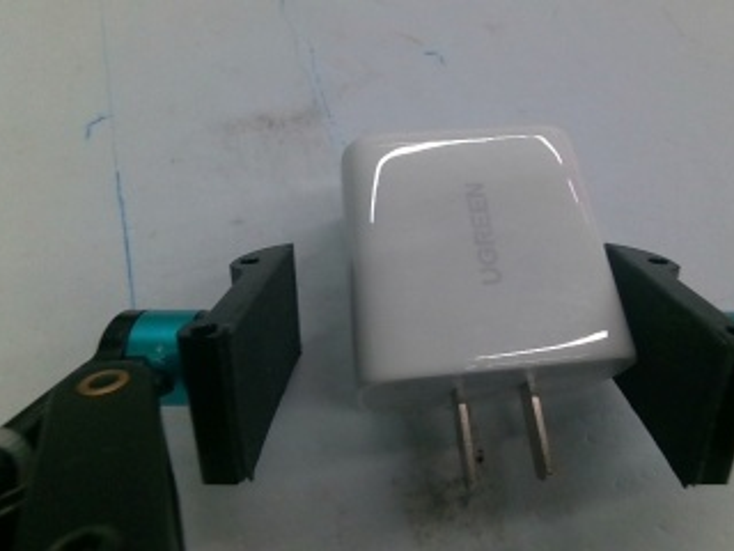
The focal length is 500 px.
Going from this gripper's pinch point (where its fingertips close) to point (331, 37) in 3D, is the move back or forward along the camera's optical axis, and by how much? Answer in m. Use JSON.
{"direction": "forward", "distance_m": 0.036}

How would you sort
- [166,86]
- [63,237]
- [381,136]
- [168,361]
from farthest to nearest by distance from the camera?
[166,86], [63,237], [381,136], [168,361]

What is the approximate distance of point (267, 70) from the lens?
0.143 meters

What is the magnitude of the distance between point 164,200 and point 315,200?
37 mm

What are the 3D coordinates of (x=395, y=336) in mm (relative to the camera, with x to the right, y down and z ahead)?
(5, 10, 79)

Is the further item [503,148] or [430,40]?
[430,40]

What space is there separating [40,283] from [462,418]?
9.7cm

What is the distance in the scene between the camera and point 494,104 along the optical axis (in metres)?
0.136

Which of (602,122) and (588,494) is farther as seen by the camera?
(602,122)

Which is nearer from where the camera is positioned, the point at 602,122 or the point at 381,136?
the point at 381,136

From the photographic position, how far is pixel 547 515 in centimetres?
9.1

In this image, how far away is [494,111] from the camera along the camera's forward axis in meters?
0.135

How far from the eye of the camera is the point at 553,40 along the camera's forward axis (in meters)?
0.146

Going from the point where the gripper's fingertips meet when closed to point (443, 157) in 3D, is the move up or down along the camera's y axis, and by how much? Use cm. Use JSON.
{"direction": "up", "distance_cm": 3.0}

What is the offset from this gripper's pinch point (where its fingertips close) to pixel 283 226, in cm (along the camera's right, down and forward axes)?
(-3.8, -1.9, 0.8)

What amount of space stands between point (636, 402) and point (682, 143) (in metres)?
0.086

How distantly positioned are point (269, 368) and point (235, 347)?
0.013 metres

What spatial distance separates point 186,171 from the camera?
12.9 centimetres

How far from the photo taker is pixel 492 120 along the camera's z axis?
0.133m

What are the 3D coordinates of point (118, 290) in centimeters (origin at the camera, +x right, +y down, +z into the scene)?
(-5.5, 0.3, 11.5)

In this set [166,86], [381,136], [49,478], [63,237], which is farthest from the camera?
[166,86]

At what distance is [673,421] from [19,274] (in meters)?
0.134

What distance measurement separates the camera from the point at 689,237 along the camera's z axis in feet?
0.380

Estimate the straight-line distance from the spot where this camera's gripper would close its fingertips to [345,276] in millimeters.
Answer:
24

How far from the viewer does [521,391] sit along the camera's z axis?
87 mm

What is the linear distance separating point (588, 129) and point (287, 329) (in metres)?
0.098

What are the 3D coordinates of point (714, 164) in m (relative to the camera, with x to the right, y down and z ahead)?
(0.092, -0.030, 0.125)
